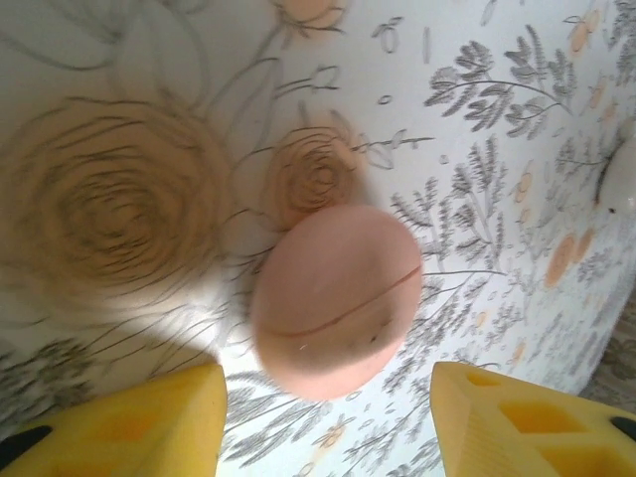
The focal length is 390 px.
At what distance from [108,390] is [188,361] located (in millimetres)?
16

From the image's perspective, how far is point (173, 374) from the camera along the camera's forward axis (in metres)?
0.082

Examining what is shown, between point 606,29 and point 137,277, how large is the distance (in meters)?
0.212

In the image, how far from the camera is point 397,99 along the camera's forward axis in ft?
0.330

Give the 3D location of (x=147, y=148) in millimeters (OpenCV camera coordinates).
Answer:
(-30, -15, 66)

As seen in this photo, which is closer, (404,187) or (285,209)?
(285,209)

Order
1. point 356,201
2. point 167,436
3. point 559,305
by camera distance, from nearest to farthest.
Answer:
point 167,436
point 356,201
point 559,305

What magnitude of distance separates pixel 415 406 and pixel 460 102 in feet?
0.440

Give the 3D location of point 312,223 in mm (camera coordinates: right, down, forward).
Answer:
(-2, -4, 88)

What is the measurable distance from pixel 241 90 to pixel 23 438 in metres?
0.069

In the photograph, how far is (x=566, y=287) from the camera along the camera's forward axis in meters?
0.283

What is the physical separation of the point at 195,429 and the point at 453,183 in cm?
10.6

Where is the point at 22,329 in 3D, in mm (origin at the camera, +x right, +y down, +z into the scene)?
(-49, 15, 63)

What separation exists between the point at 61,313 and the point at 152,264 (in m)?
0.017

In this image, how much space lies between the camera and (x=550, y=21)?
5.36 inches

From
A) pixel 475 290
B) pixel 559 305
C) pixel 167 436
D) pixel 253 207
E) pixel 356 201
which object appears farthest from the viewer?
pixel 559 305

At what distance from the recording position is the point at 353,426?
0.147m

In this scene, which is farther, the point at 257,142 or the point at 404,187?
the point at 404,187

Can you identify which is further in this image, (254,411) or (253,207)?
(254,411)

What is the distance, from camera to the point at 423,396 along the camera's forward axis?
18.1cm

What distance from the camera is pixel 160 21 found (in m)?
0.060

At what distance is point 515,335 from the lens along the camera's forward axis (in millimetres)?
241

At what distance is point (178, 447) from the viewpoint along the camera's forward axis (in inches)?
2.58
